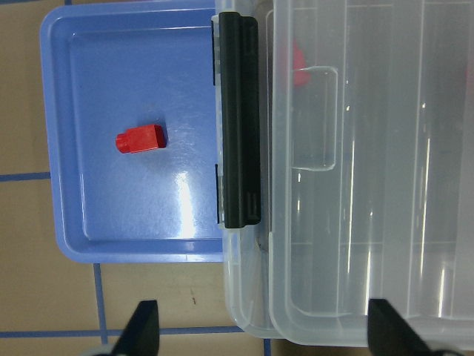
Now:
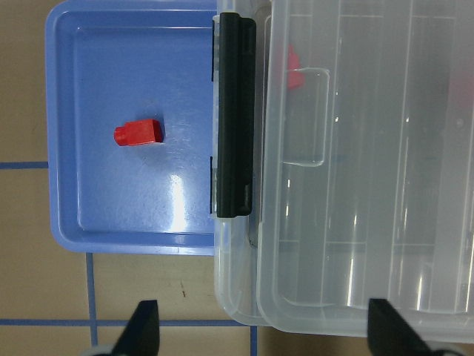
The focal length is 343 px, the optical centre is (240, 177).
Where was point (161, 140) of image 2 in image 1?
[164, 145]
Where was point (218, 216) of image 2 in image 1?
[226, 226]
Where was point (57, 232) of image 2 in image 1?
[63, 244]
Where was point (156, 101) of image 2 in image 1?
[157, 106]
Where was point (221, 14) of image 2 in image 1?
[220, 14]
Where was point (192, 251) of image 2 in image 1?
[201, 258]
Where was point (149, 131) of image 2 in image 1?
[151, 137]
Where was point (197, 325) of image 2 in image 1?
[209, 333]
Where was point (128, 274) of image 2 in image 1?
[137, 282]
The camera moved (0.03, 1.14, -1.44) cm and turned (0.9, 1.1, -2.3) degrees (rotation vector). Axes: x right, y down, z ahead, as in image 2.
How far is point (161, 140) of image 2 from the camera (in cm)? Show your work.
Match in image 1: (164, 145)
Lens distortion: small
With the camera's turn undone = (164, 145) rotated by (-0.9, -1.1, 2.3) degrees = (158, 147)
Parallax in y = 147 − 140 = 7 px, too small to triangulate
Estimated depth ≈ 47.4 cm
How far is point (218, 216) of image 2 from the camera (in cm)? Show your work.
Match in image 1: (226, 226)
Lens distortion: small
With the camera's turn undone = (226, 226) rotated by (-0.9, -1.1, 2.3) degrees = (217, 231)
Parallax in y = 231 − 216 = 15 px
Pixels from centre = 231 − 177 = 54 px
Depth = (focal length × move down − pixels from centre × move ahead) / parallax = (343 × 1.14 − 54 × (-1.44)) / 15 = (391.02 − (-77.76)) / 15 = 468.78 / 15 = 31.3 cm
